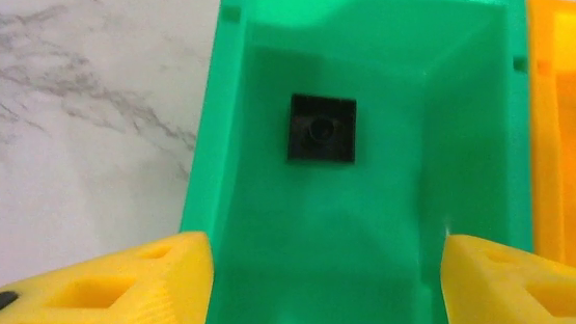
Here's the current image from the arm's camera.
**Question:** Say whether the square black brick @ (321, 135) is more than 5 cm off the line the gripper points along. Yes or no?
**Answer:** No.

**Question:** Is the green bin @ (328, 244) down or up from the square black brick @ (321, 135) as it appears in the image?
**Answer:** Down.

